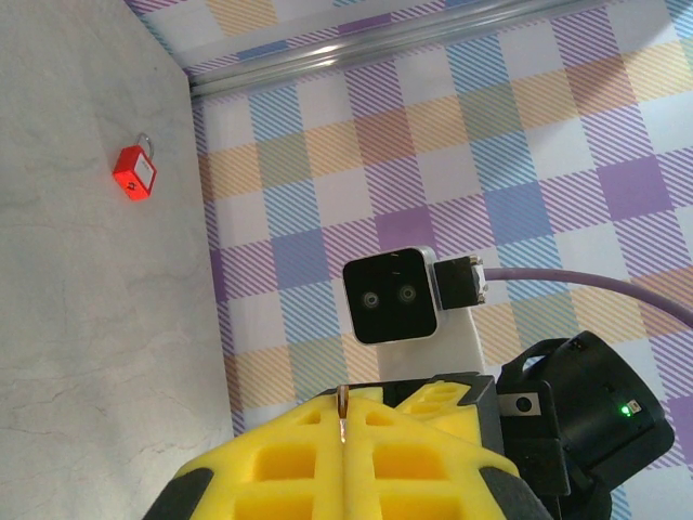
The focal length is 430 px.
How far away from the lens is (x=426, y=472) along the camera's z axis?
0.07 m

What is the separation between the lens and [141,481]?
1.233 ft

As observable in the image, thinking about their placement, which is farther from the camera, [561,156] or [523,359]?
[561,156]

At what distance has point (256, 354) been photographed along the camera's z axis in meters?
0.68

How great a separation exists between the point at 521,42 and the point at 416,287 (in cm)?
69.1

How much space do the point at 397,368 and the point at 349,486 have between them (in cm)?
14.7

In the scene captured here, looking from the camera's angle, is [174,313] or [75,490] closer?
[75,490]

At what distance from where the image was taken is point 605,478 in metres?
0.22

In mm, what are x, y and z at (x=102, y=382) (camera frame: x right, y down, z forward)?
(-200, 102, 354)

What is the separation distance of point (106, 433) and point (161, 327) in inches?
5.35

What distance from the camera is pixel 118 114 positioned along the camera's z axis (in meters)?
0.46

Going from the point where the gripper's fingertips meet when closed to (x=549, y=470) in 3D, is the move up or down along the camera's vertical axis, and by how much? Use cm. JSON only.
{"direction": "down", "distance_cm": 4.5}

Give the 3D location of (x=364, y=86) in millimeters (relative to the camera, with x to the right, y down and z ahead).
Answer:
(41, -302, 732)

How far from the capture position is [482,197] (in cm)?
67.6

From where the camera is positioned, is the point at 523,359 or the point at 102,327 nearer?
the point at 523,359

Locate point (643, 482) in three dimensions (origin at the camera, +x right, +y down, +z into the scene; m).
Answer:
(0.421, 0.307, 0.585)

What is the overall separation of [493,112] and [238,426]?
2.136 ft

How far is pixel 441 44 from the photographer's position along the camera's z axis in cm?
72.4

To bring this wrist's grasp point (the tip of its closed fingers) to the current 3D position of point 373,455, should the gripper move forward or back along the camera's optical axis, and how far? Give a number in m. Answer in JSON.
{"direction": "back", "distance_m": 0.025}

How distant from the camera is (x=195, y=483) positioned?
0.06 m

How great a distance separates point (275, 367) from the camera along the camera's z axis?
2.217 ft

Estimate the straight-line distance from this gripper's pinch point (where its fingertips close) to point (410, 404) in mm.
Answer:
50

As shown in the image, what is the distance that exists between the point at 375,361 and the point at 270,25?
0.55m

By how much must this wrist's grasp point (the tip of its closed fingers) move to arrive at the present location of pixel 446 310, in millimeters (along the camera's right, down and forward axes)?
(47, -13, 100)

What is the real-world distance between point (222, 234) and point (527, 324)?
0.51 metres

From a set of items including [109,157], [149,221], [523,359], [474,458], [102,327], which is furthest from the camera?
[149,221]

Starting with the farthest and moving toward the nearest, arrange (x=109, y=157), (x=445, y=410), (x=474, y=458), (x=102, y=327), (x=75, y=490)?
(x=109, y=157)
(x=102, y=327)
(x=75, y=490)
(x=445, y=410)
(x=474, y=458)
